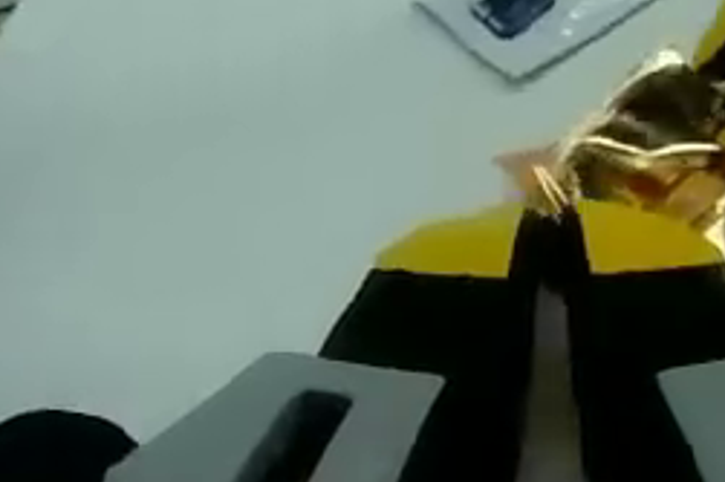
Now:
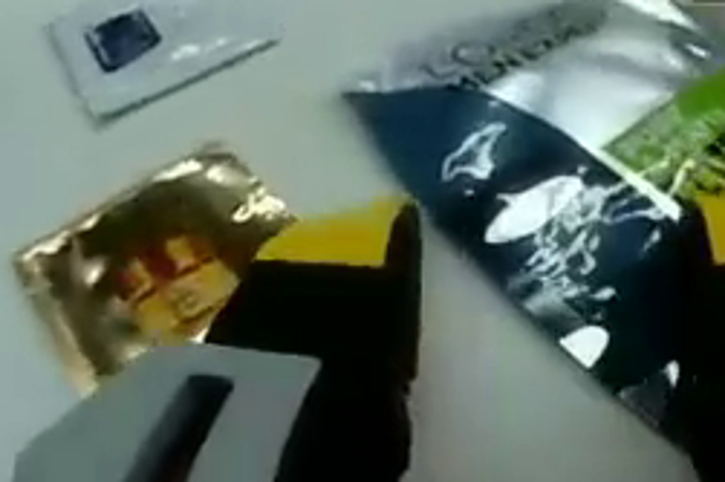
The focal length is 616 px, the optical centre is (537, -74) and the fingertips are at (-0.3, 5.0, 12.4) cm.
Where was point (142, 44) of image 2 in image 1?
[537, 8]
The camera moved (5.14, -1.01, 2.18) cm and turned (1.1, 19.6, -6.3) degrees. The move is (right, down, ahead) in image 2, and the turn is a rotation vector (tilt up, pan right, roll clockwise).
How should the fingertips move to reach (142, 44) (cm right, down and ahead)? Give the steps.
In image 1: (537, 8)
Lens distortion: too large to triangulate
Depth by eye ≈ 15.5 cm
Right of the camera ≈ -11.9 cm
Down from the camera ≈ 3.5 cm
Offset = (right, down, depth) − fingertips = (-11.9, 3.5, 15.5) − (-0.3, 5.0, 12.4) = (-11.6, -1.5, 3.1) cm
Between the fingers? no
